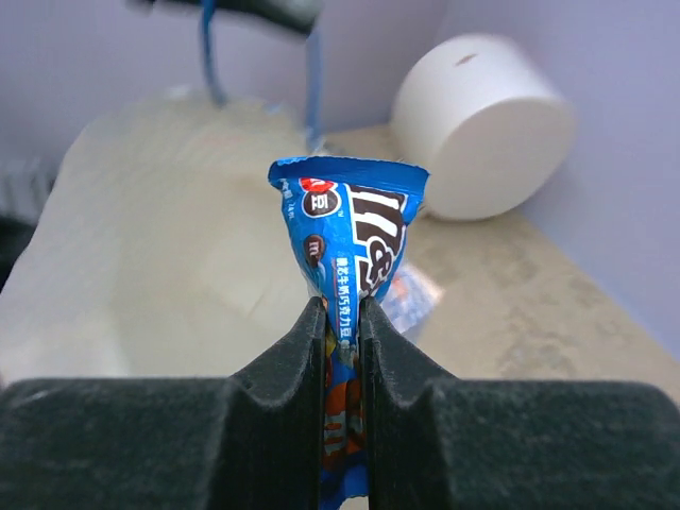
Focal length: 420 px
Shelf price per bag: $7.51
Input: I need to know: is the surface at [601, 266] nearer the camera than the packet at [356, 239] is? Return a boolean.
Output: false
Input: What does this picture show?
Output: A dark two-fingered gripper holds a shiny blue snack packet, with a white cylindrical object and a pale surface blurred behind it.
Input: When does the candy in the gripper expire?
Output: I can't tell the expiry date from this photo.
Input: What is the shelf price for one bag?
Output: $7.51 per bag
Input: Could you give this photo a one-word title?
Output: Grasped
